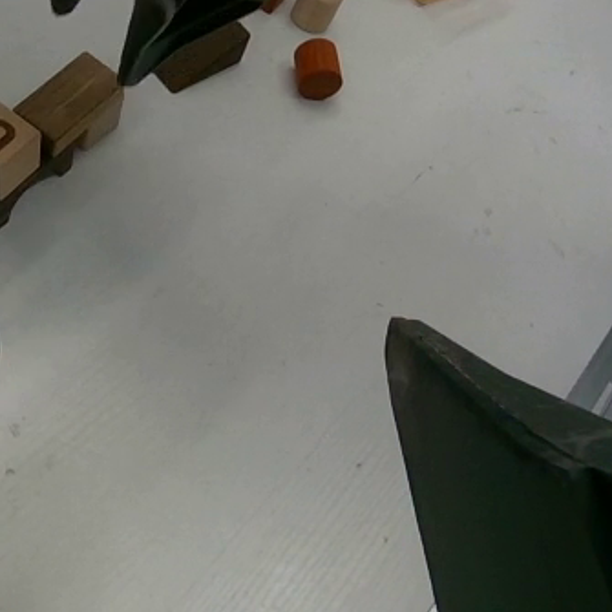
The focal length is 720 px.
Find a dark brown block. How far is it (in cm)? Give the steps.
Location: (209, 55)
Edges: (161, 81), (249, 35)
Span in the image = √((249 − 161)² + (81 − 35)²) = 99 px
True span ≈ 6.4 cm
Distance = focal length × true span ÷ span in the image = 720 × 6.4 ÷ 99 = 46.5 cm
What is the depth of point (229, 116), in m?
0.46
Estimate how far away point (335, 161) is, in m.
0.47
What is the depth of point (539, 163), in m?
0.51
